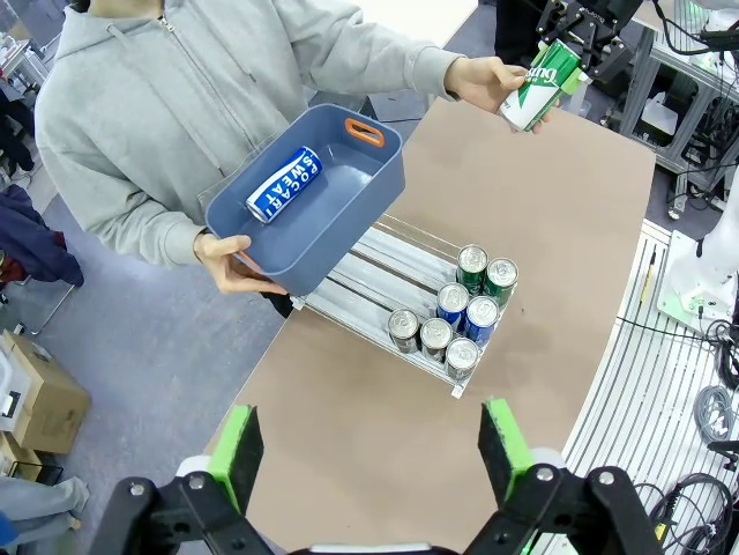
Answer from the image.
- What is the distance between the camera and the blue can @ (x=275, y=193)? Report lengths in cm. Reply in plain English.
- The camera sees the blue can @ (x=275, y=193) at a depth of 63.1 cm.
- Could you tell me whether the blue can @ (x=275, y=193) would fit into a gap 13 cm wide? Return a boolean.
- True
- Work out whether the blue plastic tub @ (x=360, y=143) or the slim green aluminium can @ (x=527, y=104) is the more distant one. Reply in plain English.
- Seen from the camera, of the blue plastic tub @ (x=360, y=143) and the slim green aluminium can @ (x=527, y=104) the further one is the blue plastic tub.
